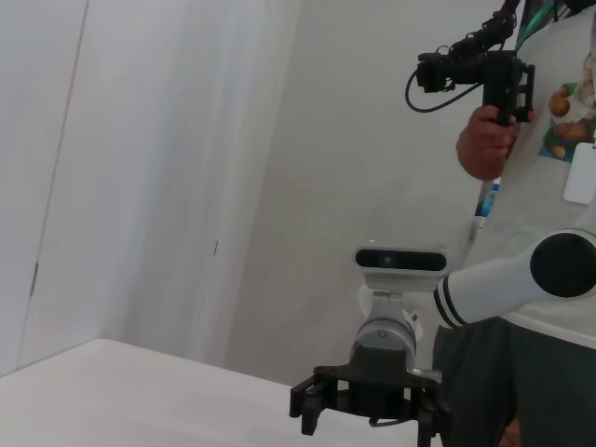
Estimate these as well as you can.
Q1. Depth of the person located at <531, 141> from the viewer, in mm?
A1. 963 mm

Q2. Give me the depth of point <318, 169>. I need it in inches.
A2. 74.5 in

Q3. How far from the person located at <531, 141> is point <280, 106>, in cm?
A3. 104.1 cm

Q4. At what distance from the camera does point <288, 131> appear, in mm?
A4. 1879 mm

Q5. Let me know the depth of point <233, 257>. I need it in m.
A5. 1.728 m

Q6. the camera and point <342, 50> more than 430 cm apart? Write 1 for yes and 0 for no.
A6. 0

